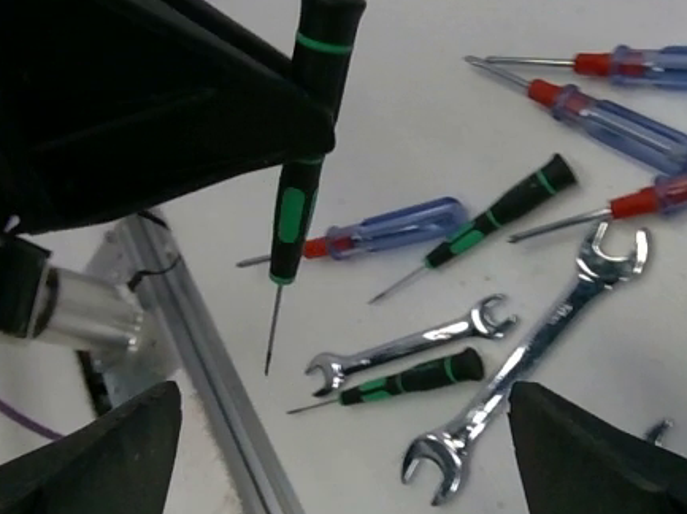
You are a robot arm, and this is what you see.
Horizontally, the wrench at x=479, y=324 is offset from the gripper to the right.
For the fingertips to be even with the wrench at x=479, y=324, the arm must advance 0.14 m.
For the fingertips to be even with the black-and-green screwdriver at x=332, y=8, the arm must advance 0.08 m.
